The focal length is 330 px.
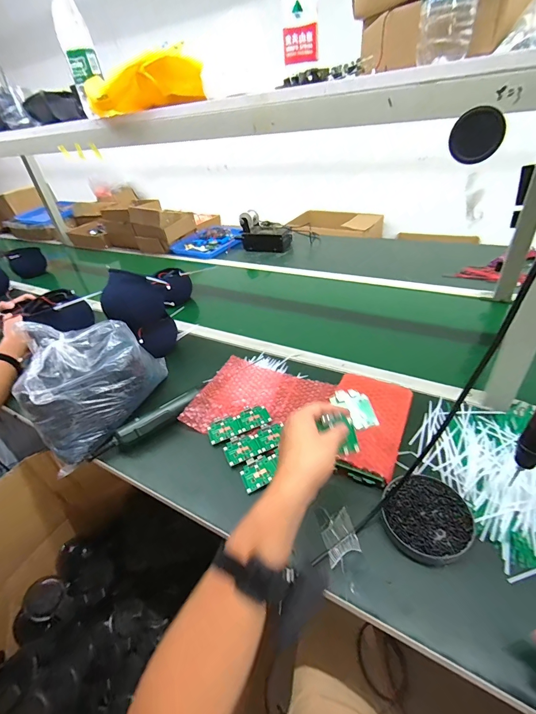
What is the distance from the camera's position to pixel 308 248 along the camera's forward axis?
1.446 metres

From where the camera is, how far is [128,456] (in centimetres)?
61.3

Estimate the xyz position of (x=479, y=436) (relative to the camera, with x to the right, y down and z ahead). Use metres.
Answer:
(0.352, 0.133, 0.552)

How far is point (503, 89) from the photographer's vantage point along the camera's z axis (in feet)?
1.332

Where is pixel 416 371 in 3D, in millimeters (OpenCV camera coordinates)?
(418, 42, 931)

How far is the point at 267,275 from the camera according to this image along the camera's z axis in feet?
4.866

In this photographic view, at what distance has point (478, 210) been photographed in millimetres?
2330

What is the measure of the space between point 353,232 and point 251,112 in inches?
76.26

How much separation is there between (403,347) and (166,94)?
2.620ft

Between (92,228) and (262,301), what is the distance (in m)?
1.291

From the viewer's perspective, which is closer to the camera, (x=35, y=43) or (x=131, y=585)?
(x=131, y=585)

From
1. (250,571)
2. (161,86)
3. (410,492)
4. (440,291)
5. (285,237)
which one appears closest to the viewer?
(250,571)

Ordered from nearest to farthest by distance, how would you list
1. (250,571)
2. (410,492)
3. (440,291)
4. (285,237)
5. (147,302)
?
(250,571)
(410,492)
(147,302)
(440,291)
(285,237)

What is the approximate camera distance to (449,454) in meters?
0.539

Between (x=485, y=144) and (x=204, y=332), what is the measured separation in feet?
2.322

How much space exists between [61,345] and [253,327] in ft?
2.062

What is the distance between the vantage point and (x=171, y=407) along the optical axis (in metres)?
0.640

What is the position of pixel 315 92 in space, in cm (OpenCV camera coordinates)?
(7.2, -40.0, 50.0)

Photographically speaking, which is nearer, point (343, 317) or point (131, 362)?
point (131, 362)

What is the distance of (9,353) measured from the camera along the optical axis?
2.643 feet

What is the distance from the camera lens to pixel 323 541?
455 mm

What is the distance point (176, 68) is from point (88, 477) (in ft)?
3.159

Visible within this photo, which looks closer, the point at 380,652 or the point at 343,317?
the point at 380,652
